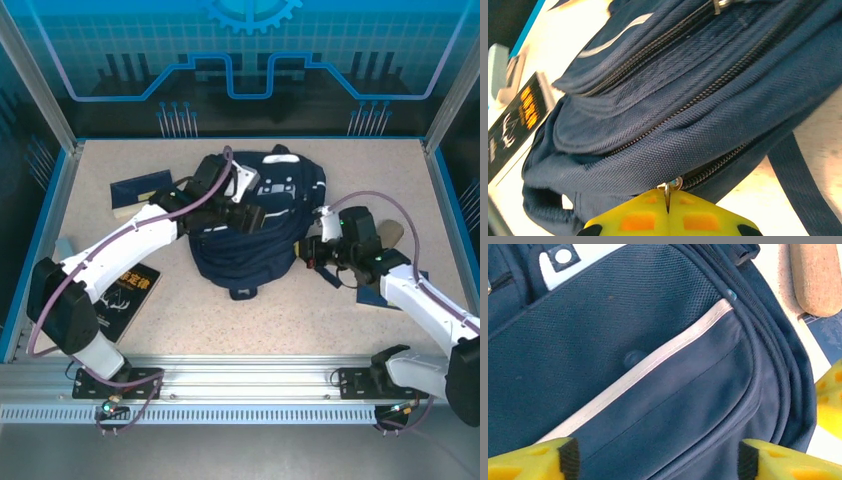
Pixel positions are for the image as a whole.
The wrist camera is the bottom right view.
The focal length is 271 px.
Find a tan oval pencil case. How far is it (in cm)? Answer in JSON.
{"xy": [815, 265], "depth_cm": 36.3}
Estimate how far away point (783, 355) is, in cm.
18.2
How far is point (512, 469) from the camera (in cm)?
7.1
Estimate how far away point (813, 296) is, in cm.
35.3
